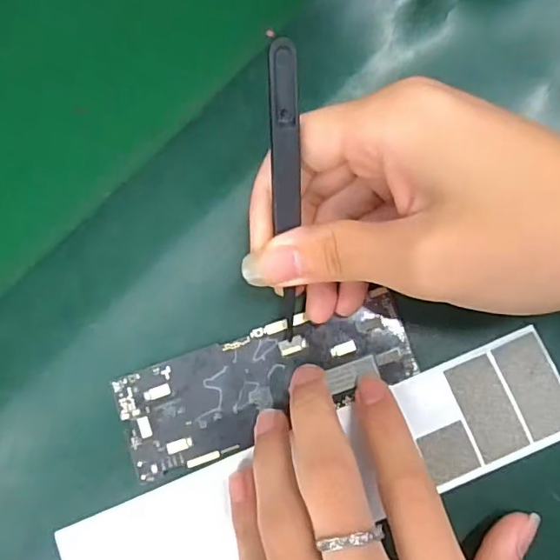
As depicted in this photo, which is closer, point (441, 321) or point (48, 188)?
point (441, 321)

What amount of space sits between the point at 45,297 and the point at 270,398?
110 millimetres

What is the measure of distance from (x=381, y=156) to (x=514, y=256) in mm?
51

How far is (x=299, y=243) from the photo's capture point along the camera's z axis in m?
0.192

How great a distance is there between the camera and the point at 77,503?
0.744 ft

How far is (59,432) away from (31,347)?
3.9 centimetres

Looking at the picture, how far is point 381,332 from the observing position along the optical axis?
22.6cm

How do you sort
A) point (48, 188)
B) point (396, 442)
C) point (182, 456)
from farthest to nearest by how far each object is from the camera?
point (48, 188), point (182, 456), point (396, 442)

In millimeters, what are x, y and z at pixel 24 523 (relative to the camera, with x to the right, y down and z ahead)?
(-109, 104, 229)

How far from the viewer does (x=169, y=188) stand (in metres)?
0.239

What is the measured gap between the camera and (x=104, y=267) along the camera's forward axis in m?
0.237

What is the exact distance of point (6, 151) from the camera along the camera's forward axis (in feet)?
0.849

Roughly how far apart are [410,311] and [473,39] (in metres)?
0.125

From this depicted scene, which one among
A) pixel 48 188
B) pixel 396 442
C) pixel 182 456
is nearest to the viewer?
pixel 396 442

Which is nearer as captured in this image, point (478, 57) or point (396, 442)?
point (396, 442)

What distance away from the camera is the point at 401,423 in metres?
0.206

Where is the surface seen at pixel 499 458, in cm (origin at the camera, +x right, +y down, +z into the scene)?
(8.9, 7.3, 21.7)

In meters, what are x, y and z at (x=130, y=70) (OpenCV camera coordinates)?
(-0.073, -0.102, 0.262)

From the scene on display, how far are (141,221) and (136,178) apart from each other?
0.021 meters

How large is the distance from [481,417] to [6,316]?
0.209m

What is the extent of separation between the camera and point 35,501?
0.228 metres

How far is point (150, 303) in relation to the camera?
0.760 feet
